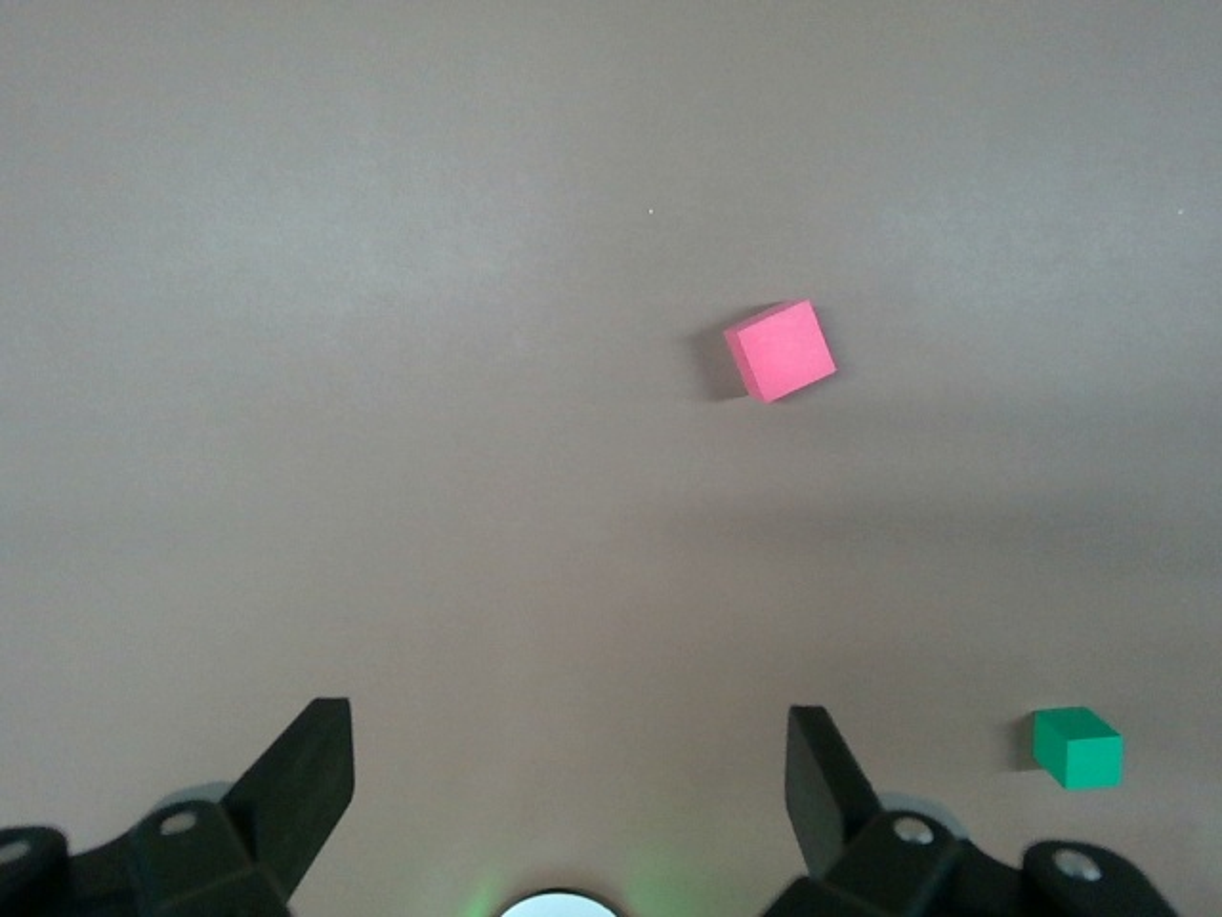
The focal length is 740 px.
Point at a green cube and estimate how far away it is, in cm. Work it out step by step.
Location: (1079, 746)
Opposite edges: (1075, 707), (1075, 789)
Size in pixels = 789 − 707 = 82 px
Physical size ≈ 7.2 cm
Depth = focal length × physical size / size in pixels = 740 × 7.2 / 82 = 65.0 cm
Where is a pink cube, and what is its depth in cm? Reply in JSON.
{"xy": [779, 350], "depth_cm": 56.5}
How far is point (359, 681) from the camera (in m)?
0.668
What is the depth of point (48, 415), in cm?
61.4
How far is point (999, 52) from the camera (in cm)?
57.2
